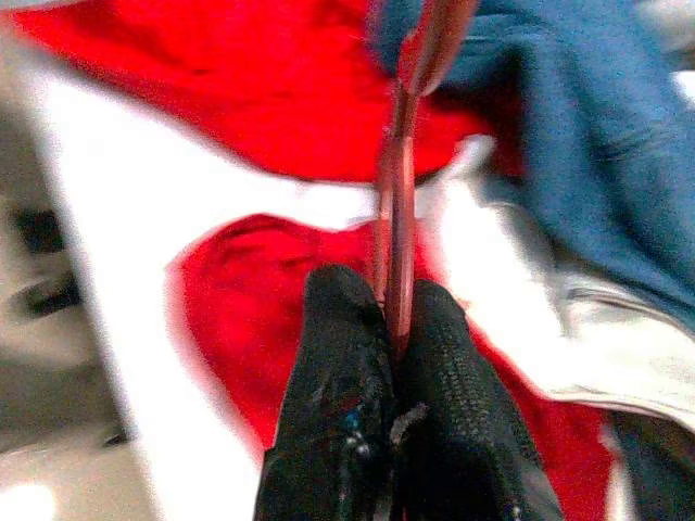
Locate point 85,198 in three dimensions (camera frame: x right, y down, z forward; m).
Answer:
(-0.129, -0.030, 0.216)

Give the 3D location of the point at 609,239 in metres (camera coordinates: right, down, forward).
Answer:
(0.147, -0.011, 0.245)

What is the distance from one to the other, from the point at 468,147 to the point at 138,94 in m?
0.189

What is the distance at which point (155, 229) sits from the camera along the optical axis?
22.3 centimetres

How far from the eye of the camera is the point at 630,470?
8.31 inches

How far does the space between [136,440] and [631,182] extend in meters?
0.272

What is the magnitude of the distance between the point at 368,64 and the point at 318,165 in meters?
0.070

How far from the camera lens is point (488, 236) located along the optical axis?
0.859ft

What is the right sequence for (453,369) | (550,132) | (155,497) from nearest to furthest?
(453,369) → (155,497) → (550,132)

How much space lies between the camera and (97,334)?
7.78 inches

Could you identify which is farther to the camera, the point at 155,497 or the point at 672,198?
the point at 672,198

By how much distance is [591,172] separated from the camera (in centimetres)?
23.8

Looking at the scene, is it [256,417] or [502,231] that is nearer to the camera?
[256,417]

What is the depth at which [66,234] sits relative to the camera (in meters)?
0.210

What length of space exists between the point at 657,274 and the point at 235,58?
0.261 metres

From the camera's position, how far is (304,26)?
0.254 m

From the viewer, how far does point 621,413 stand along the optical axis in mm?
211

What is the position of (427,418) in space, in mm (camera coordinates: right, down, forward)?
(11, 22, 59)

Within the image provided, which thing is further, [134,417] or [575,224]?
[575,224]

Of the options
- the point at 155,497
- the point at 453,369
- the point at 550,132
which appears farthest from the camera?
the point at 550,132

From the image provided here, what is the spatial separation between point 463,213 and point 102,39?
0.714 feet

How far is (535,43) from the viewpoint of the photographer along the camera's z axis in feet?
0.725

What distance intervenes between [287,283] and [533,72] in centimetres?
16.7
